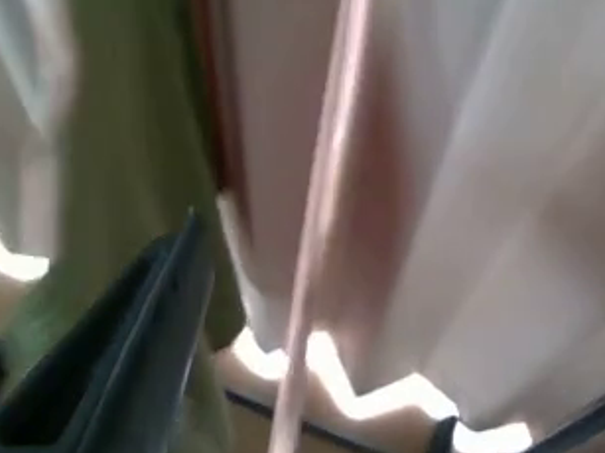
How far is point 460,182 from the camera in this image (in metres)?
0.642

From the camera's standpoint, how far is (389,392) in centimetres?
108.4

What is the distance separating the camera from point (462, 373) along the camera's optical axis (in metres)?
0.994

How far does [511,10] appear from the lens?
0.462 m

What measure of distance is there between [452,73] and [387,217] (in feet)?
0.779

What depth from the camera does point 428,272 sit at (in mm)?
794

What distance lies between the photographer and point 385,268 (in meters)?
0.829

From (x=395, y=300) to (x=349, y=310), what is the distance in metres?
0.096

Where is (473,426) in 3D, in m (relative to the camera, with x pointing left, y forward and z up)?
(-0.298, 1.074, -0.349)

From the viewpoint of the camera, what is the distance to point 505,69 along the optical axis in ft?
1.670

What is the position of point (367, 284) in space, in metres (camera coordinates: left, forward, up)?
(-0.090, 0.876, -0.080)

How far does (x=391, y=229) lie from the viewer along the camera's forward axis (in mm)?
748

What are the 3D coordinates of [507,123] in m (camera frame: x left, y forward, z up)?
(-0.181, 0.555, 0.092)

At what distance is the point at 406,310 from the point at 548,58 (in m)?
0.481

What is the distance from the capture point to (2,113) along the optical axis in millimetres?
851
